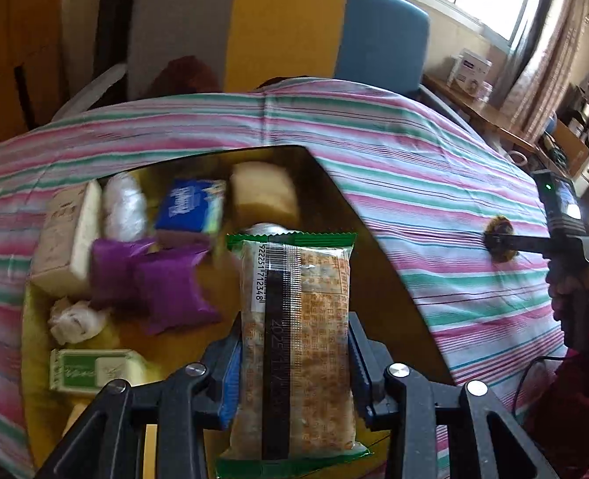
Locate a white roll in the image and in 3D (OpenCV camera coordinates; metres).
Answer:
(124, 208), at (-0.149, -0.028, 0.203)

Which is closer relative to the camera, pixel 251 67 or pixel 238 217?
pixel 238 217

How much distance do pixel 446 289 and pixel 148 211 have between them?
1.072 feet

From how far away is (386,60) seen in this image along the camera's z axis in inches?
32.20

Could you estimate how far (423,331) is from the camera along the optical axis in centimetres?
16.3

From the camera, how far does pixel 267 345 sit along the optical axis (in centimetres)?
9.5

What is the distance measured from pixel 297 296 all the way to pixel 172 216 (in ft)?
0.510

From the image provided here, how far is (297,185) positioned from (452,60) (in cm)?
147.5

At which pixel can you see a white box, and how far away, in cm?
(471, 67), 87.7 cm

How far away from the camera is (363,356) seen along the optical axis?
0.278ft

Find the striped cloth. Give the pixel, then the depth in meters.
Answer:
(434, 203), 0.362 meters

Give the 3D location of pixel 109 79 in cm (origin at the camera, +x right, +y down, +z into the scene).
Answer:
(-60.0, -52.4, 60.9)

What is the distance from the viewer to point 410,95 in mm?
915

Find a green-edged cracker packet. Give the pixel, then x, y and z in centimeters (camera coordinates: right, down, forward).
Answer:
[298,291], at (0.1, 2.0, 10.5)

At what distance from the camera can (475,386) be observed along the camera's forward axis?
2.42 inches

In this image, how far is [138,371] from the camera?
14.6 centimetres

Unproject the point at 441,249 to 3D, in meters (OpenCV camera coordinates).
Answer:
(0.181, 0.011, 0.297)

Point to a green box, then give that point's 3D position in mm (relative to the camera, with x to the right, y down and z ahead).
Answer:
(91, 371), at (-134, 85, 125)

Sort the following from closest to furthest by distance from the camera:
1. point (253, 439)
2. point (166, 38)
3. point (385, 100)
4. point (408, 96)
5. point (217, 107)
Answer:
point (253, 439)
point (217, 107)
point (385, 100)
point (166, 38)
point (408, 96)

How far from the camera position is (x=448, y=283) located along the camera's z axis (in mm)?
263

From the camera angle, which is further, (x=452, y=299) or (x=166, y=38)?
(x=166, y=38)

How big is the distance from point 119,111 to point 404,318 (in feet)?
1.773

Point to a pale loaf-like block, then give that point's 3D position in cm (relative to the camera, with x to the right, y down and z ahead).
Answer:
(263, 195), at (-2.8, -3.9, 23.6)
